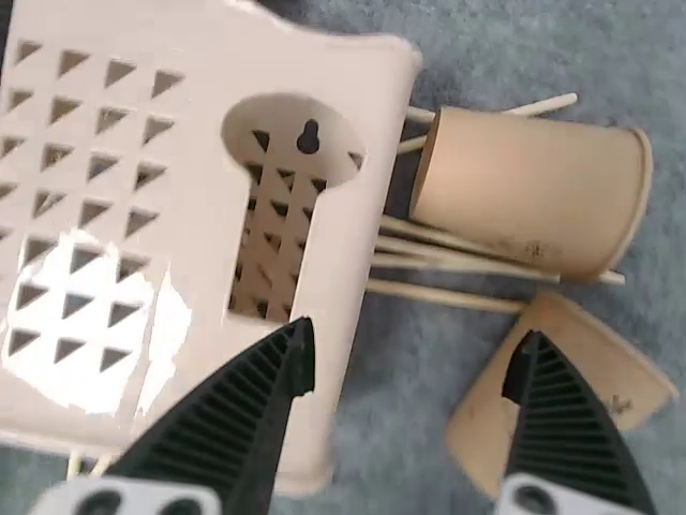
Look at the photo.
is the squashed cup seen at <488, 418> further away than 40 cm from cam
No.
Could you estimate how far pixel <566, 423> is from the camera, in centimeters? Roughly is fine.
9 cm.
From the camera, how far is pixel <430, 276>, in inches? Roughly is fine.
10 in.
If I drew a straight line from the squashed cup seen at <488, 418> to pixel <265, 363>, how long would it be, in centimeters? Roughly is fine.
16 cm.
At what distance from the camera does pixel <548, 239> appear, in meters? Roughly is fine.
0.21 m.
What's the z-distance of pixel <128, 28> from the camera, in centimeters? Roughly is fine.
18 cm.
